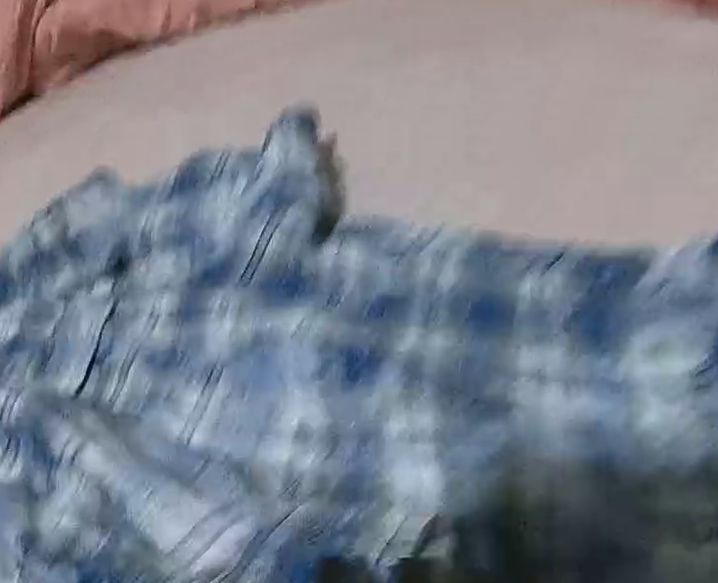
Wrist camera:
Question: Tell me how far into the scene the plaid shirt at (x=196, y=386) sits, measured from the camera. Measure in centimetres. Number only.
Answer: 21.4

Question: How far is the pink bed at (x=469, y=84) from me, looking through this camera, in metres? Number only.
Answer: 0.380

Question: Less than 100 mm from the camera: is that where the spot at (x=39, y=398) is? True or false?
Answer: false

